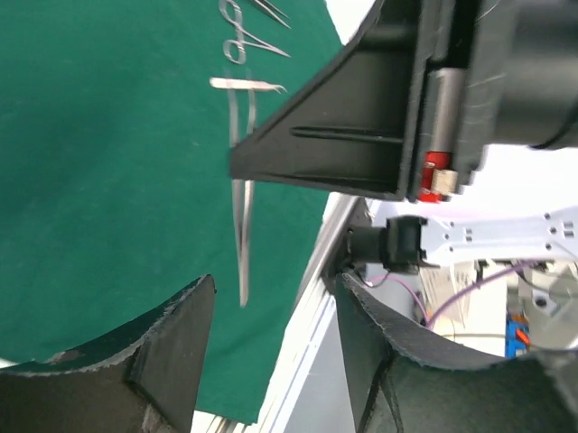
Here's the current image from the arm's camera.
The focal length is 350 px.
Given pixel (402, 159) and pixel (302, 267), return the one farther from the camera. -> Pixel (302, 267) is further away.
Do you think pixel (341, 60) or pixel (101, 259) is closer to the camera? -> I'd say pixel (341, 60).
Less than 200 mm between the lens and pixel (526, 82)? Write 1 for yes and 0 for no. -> 1
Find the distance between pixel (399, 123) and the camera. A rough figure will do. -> 135 mm from the camera.
